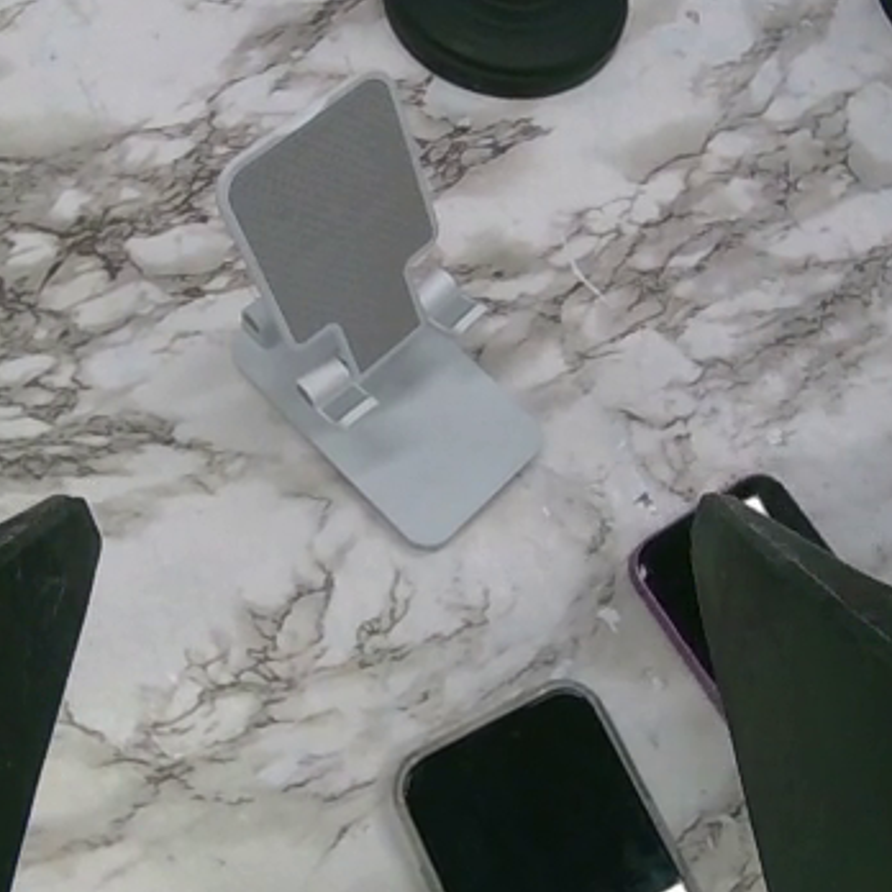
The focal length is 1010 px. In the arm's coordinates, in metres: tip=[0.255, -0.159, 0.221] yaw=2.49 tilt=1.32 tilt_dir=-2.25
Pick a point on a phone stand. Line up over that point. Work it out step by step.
Phone stand: at (347, 347)
Where the gripper would land: (341, 713)
Error right in the picture ≈ -0.005 m
Error up in the picture ≈ 0.106 m
Picture right, in the arm's axes = (cos(yaw), sin(yaw)) = (cos(2.49), sin(2.49)) = (-0.795, 0.606)
Picture up, in the arm's axes = (-sin(yaw), cos(yaw)) = (-0.606, -0.795)
Move = error right × picture right + error up × picture up = -0.005 × (-0.795, 0.606) + 0.106 × (-0.606, -0.795) = (-0.060, -0.087) m
New position = tip + move = (0.255, -0.159) + (-0.060, -0.087) = (0.195, -0.246) m
Length of the move = √((-0.060)² + (-0.087)²) = 0.106 m
Lined up before the move (within 0.02 m)? 0.106 ≥ 0.02, so no
